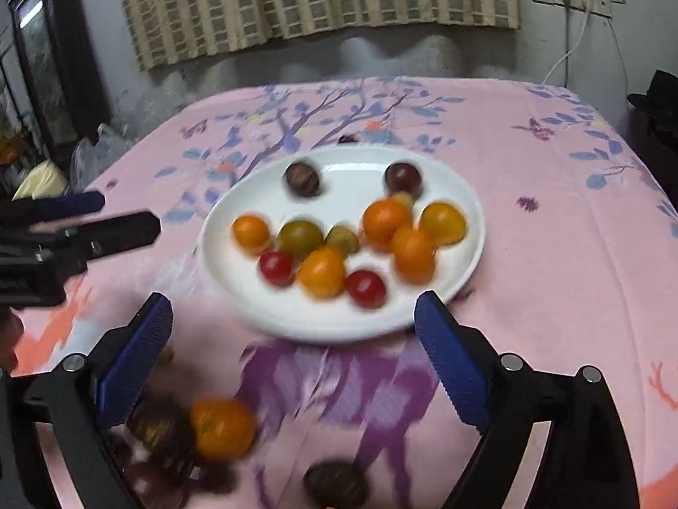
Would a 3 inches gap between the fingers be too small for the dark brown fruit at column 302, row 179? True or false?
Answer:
False
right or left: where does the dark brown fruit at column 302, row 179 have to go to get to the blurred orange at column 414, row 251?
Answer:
right
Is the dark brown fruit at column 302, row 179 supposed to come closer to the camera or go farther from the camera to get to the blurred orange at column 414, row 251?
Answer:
closer
